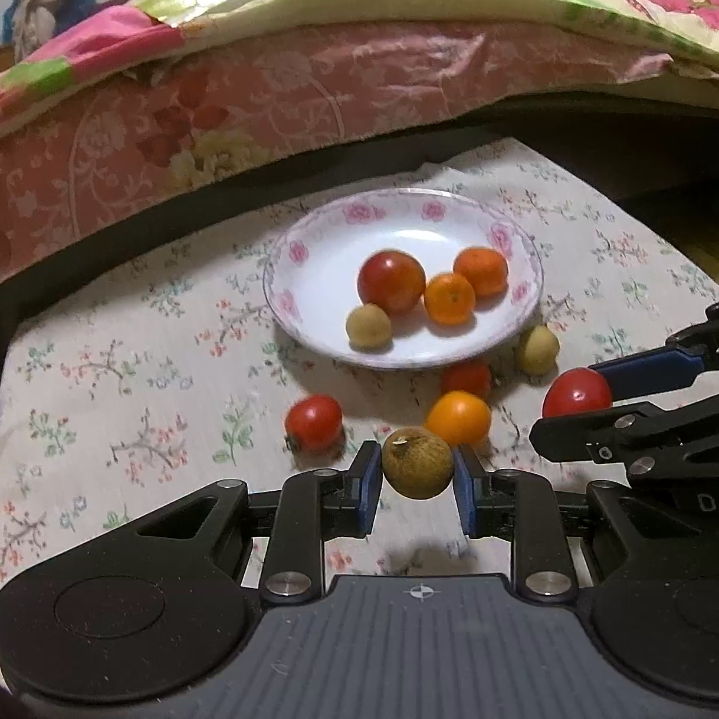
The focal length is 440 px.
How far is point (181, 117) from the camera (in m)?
0.28
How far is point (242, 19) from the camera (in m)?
0.25
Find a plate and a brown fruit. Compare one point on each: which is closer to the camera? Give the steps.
Plate: at (317, 236), depth ≈ 31.2 cm
Brown fruit: at (417, 463), depth ≈ 14.1 cm
Compare the depths: 14.1 < 31.2
Answer: brown fruit
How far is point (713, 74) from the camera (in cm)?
51.8
